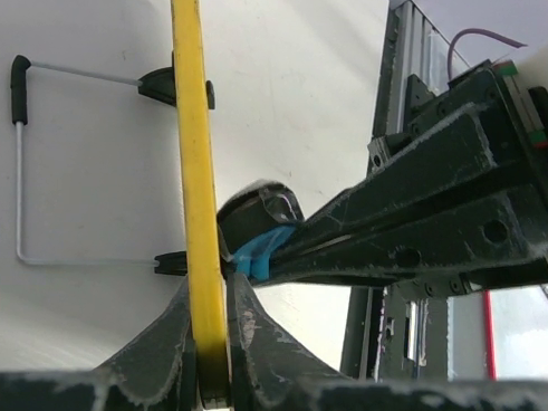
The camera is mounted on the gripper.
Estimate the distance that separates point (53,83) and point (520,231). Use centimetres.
They're about 32.6 cm apart.
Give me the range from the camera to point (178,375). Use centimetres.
Close to 7.5 cm.
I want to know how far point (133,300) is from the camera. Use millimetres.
Roughly 331 mm.
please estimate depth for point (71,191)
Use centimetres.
Roughly 32.8 cm.
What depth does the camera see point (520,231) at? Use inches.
The depth is 5.8 in.
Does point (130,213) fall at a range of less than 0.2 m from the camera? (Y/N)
N
